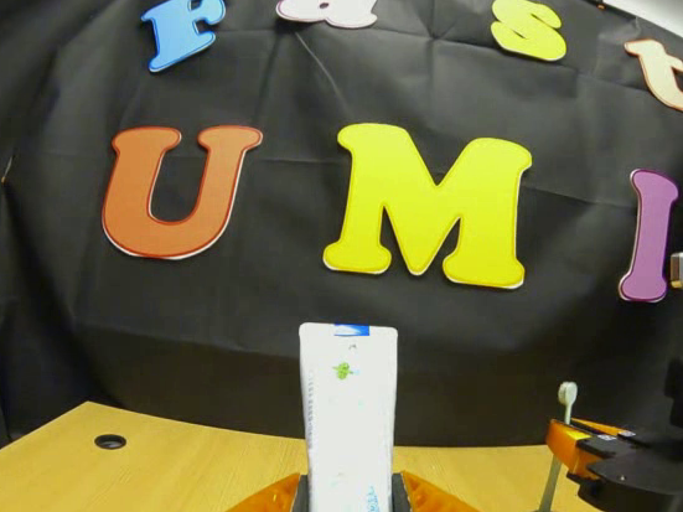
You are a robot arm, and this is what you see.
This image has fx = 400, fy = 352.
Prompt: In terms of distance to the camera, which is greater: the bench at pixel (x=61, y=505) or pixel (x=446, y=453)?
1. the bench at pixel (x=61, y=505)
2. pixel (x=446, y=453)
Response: 2. pixel (x=446, y=453)

